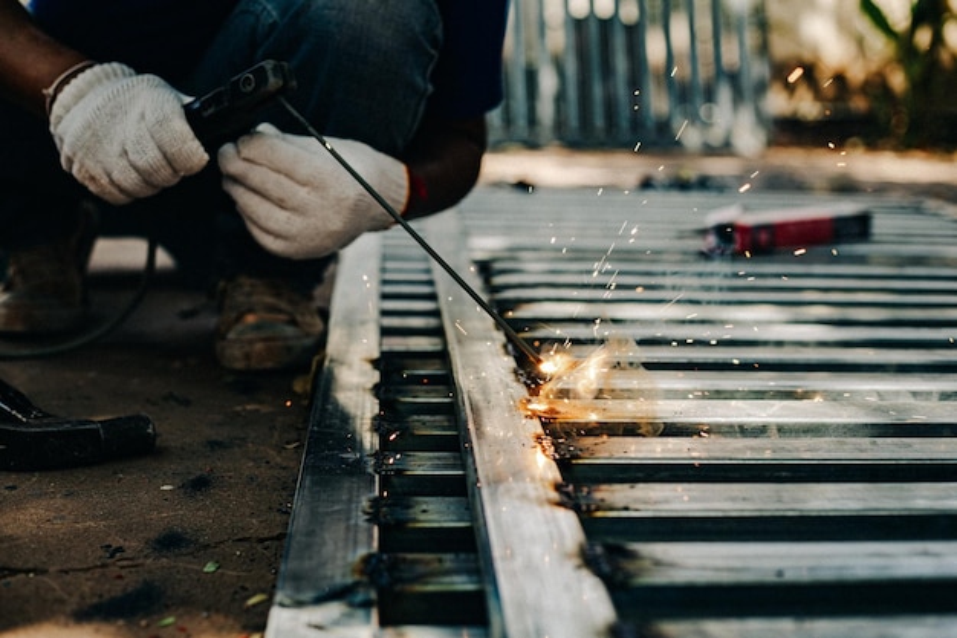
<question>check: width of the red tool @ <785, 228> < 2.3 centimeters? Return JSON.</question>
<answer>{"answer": false}</answer>
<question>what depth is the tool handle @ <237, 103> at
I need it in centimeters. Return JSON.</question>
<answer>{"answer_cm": 124.5}</answer>
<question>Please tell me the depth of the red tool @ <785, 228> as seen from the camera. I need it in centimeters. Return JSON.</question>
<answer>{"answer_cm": 192.7}</answer>
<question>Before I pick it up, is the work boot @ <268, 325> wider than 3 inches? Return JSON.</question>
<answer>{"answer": true}</answer>
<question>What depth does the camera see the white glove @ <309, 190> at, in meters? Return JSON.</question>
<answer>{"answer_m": 1.370}</answer>
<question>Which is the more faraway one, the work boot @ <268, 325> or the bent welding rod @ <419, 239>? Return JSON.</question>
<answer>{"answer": "work boot"}</answer>
